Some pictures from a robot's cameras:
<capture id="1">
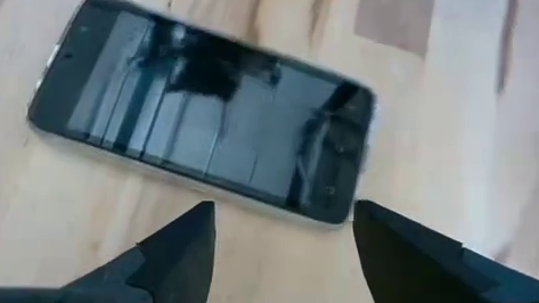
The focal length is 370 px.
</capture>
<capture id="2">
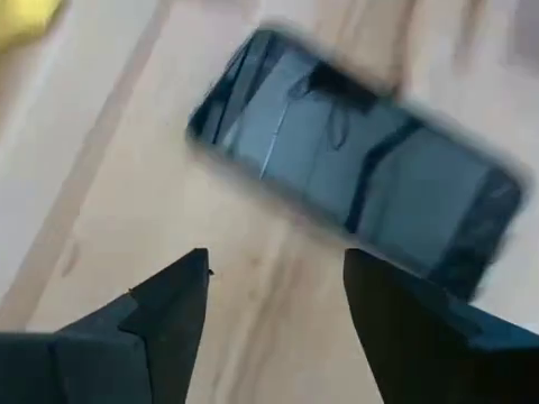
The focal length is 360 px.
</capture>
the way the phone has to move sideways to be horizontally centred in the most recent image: left.
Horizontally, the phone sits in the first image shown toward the left.
